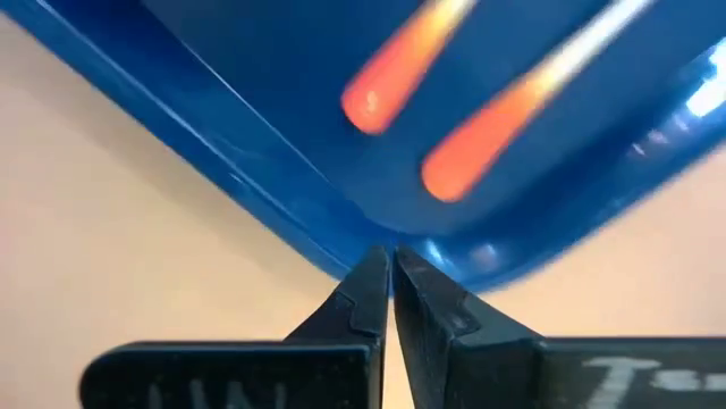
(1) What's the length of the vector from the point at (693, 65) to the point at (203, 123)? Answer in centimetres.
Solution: ~17.9 cm
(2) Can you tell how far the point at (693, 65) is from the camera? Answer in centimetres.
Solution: ~13.7 cm
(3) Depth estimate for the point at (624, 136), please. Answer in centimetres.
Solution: ~14.7 cm
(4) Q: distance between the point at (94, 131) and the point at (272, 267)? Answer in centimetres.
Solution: ~8.7 cm
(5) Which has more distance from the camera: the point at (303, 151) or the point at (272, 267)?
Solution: the point at (272, 267)
